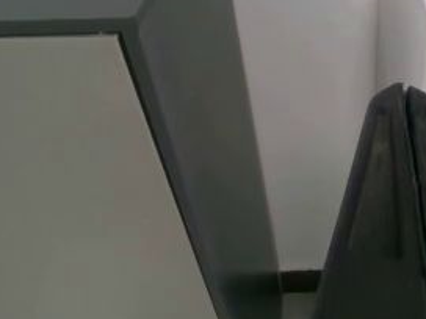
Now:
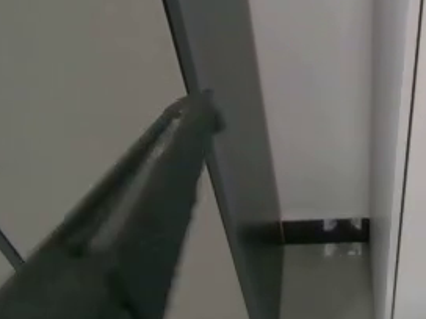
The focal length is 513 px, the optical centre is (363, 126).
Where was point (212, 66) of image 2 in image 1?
[204, 165]
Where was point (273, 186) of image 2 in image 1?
[271, 242]
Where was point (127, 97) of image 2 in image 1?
[112, 210]
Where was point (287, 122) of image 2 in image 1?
[285, 180]
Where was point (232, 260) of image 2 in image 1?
out of view
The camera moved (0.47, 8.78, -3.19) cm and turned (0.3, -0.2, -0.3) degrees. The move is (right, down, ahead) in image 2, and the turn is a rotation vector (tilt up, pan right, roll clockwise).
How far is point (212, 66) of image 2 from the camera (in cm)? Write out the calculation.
Same point in image 1: (204, 165)
Lens distortion: small
With the camera's turn undone = (204, 165) rotated by (-0.3, 0.2, 0.3) degrees = (206, 167)
Parallax in y = 167 - 66 = 101 px
Pixels from centre = 167 - 126 = 41 px
Depth = (focal length × move down - pixels from centre × move ahead) / parallax = (513 × 8.78 - 41 × (-3.19)) / 101 = (4504.14 - (-130.79)) / 101 = 4634.93 / 101 = 45.9 cm
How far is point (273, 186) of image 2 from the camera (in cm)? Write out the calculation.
Same point in image 1: (271, 242)
Lens distortion: small
With the camera's turn undone = (271, 242) rotated by (-0.3, 0.2, 0.3) degrees = (272, 244)
Parallax in y = 244 - 186 = 58 px
Pixels from centre = 244 - 126 = 118 px
Depth = (focal length × move down - pixels from centre × move ahead) / parallax = (513 × 8.78 - 118 × (-3.19)) / 58 = (4504.14 - (-376.42)) / 58 = 4880.56 / 58 = 84.1 cm
